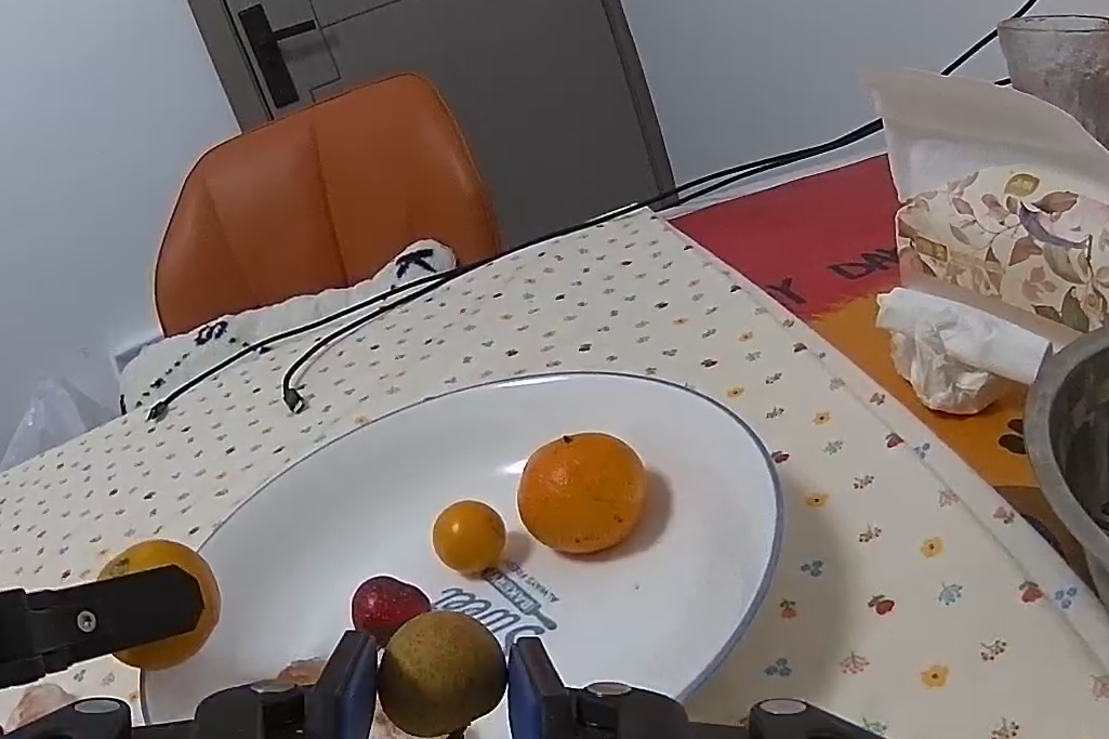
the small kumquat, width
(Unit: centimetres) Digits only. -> 2.6
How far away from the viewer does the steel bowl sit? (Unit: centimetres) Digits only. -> 18.3
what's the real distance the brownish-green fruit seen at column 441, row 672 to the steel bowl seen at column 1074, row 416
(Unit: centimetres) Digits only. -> 19.7
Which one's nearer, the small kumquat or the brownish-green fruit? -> brownish-green fruit
